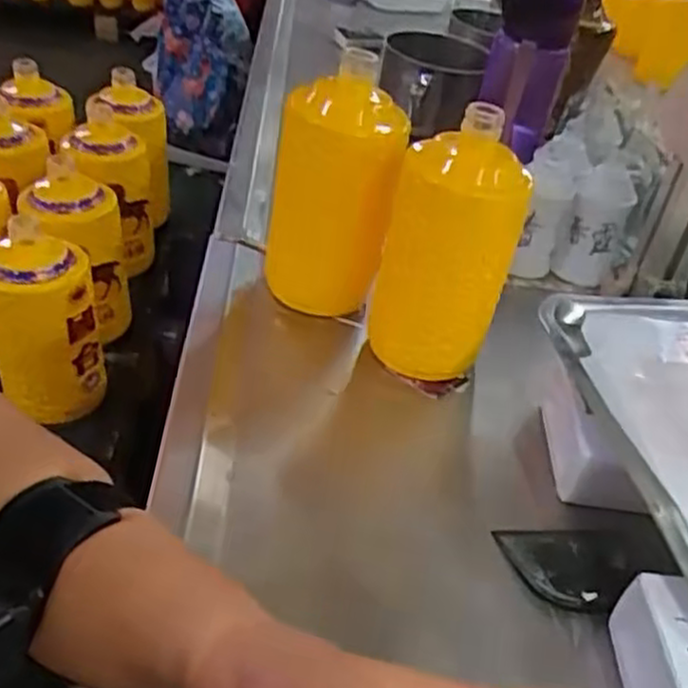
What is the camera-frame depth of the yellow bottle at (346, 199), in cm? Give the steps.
Edge pixels: (361, 49), (309, 314)
Physical size across the line of sight ≈ 20.2 cm
Size in the image = √((361 − 309)² + (314 − 49)²) = 270 px
Focal length ≈ 760 px
Depth = focal length × physical size ÷ size in the image = 760 × 20.2 ÷ 270 = 56.9 cm
